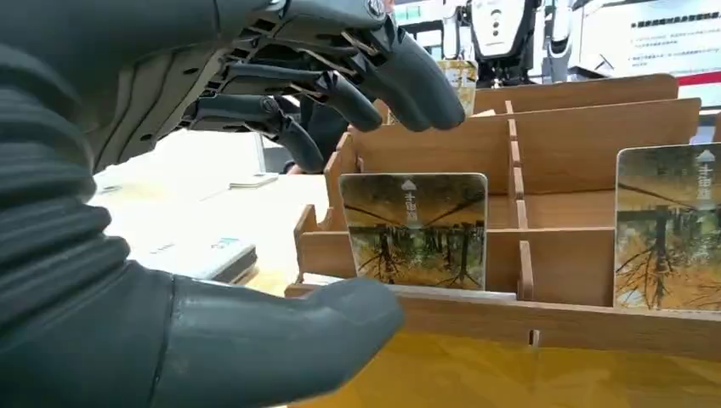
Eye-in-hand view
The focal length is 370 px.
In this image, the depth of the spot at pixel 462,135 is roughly 23.6 centimetres.
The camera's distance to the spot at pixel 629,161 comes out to 13.3 centimetres.
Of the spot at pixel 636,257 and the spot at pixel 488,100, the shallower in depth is the spot at pixel 636,257.
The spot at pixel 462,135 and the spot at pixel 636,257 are 12.2 centimetres apart.
